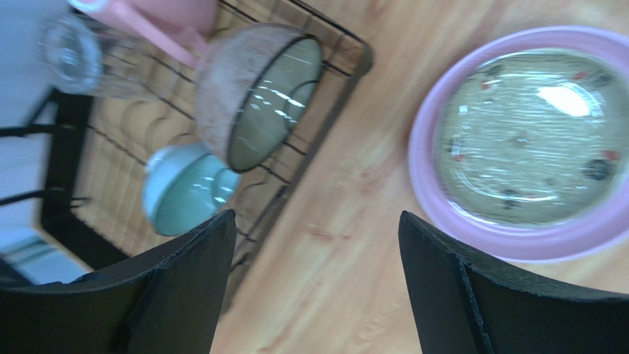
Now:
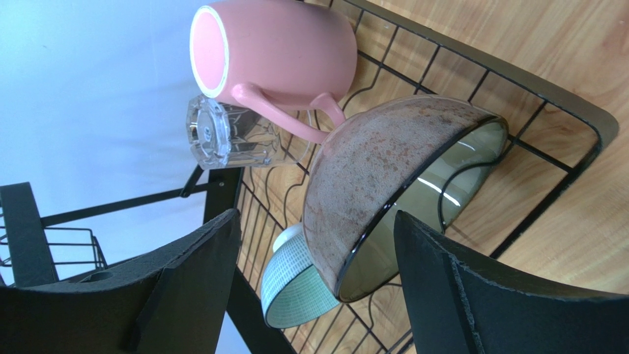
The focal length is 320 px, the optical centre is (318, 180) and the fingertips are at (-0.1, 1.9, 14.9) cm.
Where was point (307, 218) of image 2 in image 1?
[203, 97]
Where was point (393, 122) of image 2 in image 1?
[259, 30]
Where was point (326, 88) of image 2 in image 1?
[192, 21]
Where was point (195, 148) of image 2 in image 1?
[50, 72]
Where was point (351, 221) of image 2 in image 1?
[238, 87]
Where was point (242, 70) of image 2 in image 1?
out of view
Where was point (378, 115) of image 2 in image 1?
[248, 28]
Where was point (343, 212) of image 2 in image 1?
[232, 83]
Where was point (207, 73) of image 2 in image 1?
out of view
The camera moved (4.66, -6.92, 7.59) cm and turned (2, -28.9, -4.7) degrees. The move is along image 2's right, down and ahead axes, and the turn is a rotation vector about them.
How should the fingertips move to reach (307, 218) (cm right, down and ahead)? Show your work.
Same point in image 1: (203, 97)
Lens distortion: small
Without the rotation = (203, 97) rotated by (-2, 28.9, 4.7) degrees = (376, 110)
Shift in y = 110 − 218 = -108 px
Pixels from centre = 110 − 180 = -70 px
Depth = (focal length × move down − pixels from centre × move ahead) / shift = (320 × (-6.92) − (-70) × 7.59) / (-108) = (-2214.4 − (-531.3)) / (-108) = -1683.1 / (-108) = 15.6 cm
Right of the camera = (x − centre x) × depth / focal length = (307 − 318) × 15.6 / 320 = -0.5 cm
Down from the camera = (y − centre y) × depth / focal length = (218 − 180) × 15.6 / 320 = 1.9 cm
Offset = (right, down, depth) − fingertips = (-0.5, 1.9, 15.6) − (-0.1, 1.9, 14.9) = (-0.4, 0.0, 0.7) cm
If I closed now, would that point be between the fingertips? yes
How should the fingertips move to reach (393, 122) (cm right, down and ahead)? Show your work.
Same point in image 1: (259, 30)
Lens distortion: small
Without the rotation = (259, 30) rotated by (-2, 28.9, 4.7) degrees = (437, 39)
Shift in y = 39 − 122 = -83 px
Pixels from centre = 39 − 180 = -141 px
Depth = (focal length × move down − pixels from centre × move ahead) / shift = (320 × (-6.92) − (-141) × 7.59) / (-83) = (-2214.4 − (-1070.19)) / (-83) = -1144.21 / (-83) = 13.8 cm
Right of the camera = (x − centre x) × depth / focal length = (393 − 318) × 13.8 / 320 = 3.2 cm
Down from the camera = (y − centre y) × depth / focal length = (122 − 180) × 13.8 / 320 = -2.5 cm
Offset = (right, down, depth) − fingertips = (3.2, -2.5, 13.8) − (-0.1, 1.9, 14.9) = (3.3, -4.4, -1.1) cm
If I closed now, would that point be between the fingertips? no
